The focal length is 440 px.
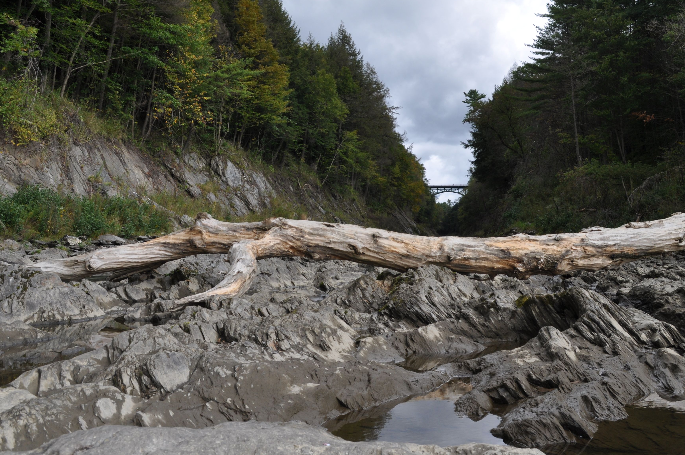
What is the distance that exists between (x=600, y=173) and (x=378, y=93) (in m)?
29.4

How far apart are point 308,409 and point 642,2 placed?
29001 mm

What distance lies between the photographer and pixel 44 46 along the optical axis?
15.4m

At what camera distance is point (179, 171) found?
68.8 ft

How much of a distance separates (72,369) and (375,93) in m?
45.0

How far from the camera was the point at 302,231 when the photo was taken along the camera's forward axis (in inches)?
298

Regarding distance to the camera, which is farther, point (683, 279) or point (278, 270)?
point (278, 270)

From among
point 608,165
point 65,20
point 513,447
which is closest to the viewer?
point 513,447

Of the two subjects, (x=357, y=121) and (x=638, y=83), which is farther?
(x=357, y=121)

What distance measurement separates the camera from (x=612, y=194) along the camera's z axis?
19.6 metres

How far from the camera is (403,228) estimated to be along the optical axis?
155 ft

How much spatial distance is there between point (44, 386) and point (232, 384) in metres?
1.36

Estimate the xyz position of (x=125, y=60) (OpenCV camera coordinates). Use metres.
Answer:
(-10.12, -7.82, 20.28)

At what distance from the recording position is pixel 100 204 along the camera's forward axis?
13181 millimetres

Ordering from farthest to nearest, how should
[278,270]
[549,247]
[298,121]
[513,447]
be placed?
1. [298,121]
2. [278,270]
3. [549,247]
4. [513,447]

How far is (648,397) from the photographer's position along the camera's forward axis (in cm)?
361

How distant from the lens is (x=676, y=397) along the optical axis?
361cm

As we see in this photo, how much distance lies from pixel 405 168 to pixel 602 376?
48848 millimetres

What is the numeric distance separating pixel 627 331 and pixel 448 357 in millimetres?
1880

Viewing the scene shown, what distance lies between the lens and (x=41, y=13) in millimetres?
16365

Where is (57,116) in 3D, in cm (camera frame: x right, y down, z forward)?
(-963, -378, 1484)

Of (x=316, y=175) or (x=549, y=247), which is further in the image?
(x=316, y=175)

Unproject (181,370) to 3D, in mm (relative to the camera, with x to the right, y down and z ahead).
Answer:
(-1277, 1132, 3560)
